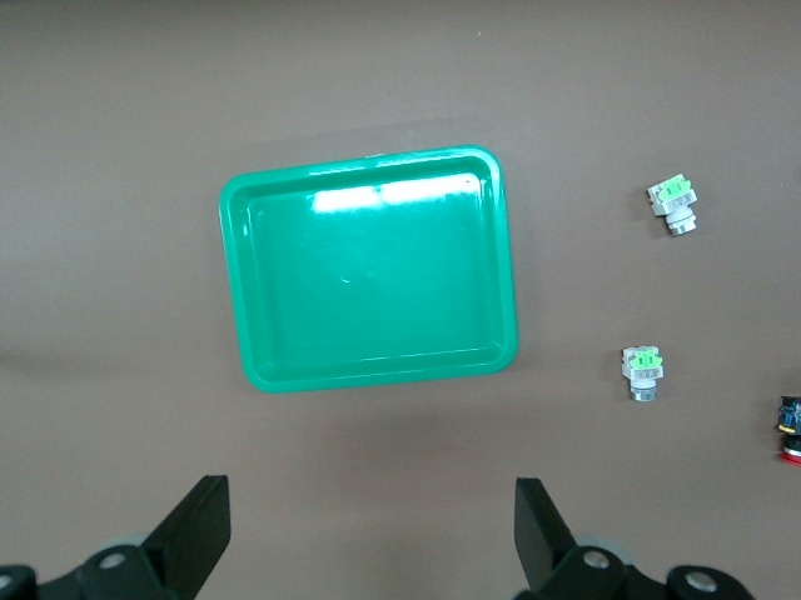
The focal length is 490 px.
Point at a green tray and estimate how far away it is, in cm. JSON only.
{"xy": [371, 263], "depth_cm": 60.5}
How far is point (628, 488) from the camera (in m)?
0.623
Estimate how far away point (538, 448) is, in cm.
62.4
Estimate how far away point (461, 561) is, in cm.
65.5
